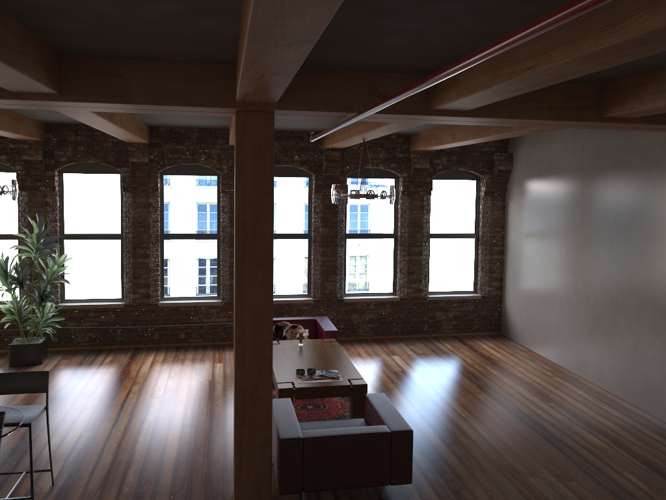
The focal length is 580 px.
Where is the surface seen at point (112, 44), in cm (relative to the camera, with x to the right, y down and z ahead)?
(-137, -111, 358)

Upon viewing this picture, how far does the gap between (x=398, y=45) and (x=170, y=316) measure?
670cm

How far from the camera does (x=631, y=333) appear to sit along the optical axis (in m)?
6.85

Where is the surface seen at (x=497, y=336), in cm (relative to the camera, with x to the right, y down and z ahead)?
(282, 194, 989)

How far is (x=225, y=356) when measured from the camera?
27.9 ft

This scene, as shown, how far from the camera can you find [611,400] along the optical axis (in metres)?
6.97

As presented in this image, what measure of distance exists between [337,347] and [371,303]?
2580 mm

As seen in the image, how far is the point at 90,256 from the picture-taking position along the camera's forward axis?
8.86 metres

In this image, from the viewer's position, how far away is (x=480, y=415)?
21.1 ft

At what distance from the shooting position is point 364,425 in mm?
5246

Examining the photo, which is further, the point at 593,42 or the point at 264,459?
the point at 264,459

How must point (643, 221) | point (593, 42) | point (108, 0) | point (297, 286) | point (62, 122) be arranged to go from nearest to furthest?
1. point (593, 42)
2. point (108, 0)
3. point (643, 221)
4. point (62, 122)
5. point (297, 286)

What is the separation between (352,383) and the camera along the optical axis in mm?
5799

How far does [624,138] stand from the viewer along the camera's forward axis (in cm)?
698

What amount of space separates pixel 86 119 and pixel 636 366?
659 centimetres

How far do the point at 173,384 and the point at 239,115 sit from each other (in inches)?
171

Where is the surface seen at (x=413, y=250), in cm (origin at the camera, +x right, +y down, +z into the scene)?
(136, 45, 965)

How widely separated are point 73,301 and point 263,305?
222 inches

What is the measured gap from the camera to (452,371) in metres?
7.96

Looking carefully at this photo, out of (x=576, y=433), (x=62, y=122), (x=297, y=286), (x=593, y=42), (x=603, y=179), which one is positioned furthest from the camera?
(x=297, y=286)

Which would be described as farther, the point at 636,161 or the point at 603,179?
the point at 603,179

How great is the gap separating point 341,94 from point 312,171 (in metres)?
4.92

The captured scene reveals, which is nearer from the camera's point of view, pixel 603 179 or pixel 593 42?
pixel 593 42
